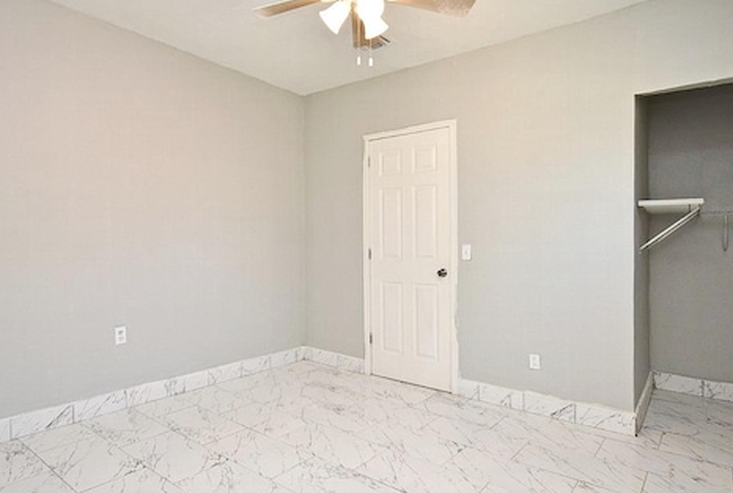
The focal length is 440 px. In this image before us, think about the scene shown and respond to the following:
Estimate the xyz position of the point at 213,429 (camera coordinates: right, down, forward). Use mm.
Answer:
(-1022, 1210, 2879)

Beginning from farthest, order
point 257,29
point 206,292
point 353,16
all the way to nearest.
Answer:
point 206,292 → point 257,29 → point 353,16

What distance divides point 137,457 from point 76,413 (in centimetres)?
79

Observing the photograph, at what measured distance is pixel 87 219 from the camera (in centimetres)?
297

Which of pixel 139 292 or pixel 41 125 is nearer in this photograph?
pixel 41 125

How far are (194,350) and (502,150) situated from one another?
9.80 ft

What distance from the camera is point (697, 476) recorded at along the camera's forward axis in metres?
2.44

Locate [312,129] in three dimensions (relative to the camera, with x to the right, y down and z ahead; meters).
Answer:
(-0.58, -1.23, 4.65)

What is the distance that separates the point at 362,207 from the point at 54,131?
2.51 meters

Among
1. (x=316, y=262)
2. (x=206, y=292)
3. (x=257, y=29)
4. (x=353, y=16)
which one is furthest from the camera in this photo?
(x=316, y=262)

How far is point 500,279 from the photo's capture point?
3.50m

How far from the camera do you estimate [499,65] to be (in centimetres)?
347

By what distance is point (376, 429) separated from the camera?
2.96 m

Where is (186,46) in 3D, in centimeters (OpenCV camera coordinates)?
(-144, -160, 346)

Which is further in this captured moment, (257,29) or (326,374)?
(326,374)

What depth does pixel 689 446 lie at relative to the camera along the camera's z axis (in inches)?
110

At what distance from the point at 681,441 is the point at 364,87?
12.0 ft

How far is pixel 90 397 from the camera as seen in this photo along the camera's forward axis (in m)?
2.98

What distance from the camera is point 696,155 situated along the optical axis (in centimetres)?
377

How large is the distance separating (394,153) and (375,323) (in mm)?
1587

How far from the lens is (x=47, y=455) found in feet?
7.98

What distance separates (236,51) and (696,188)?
3910 millimetres

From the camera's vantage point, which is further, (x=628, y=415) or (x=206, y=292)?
(x=206, y=292)
